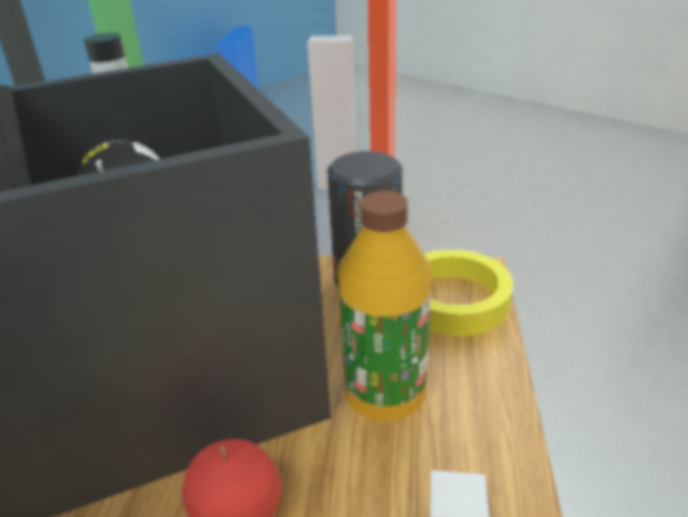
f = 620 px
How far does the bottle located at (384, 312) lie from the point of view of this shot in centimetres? ~39.7 cm.
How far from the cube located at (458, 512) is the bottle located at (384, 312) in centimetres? ~12.6 cm.
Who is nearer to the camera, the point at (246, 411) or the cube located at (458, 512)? The cube located at (458, 512).
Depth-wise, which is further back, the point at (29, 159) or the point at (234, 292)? The point at (29, 159).
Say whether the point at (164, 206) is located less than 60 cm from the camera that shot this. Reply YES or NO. YES.
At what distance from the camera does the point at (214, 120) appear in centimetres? ~50.4 cm.
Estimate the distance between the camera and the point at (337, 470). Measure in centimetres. ~41.7 cm.
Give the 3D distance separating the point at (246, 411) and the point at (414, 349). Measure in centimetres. ~12.2 cm.
